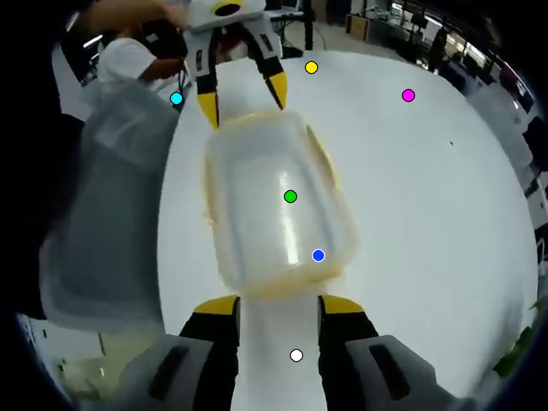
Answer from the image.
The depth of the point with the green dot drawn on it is 0.212 m.
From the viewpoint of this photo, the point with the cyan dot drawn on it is 0.608 m away.
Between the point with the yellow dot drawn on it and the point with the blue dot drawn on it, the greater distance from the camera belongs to the point with the yellow dot drawn on it.
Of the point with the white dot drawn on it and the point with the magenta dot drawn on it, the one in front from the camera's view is the point with the white dot drawn on it.
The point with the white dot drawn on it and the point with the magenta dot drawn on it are 0.597 m apart.
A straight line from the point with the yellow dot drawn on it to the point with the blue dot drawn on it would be 0.477 m long.
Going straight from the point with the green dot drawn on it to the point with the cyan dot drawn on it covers 0.779 m.
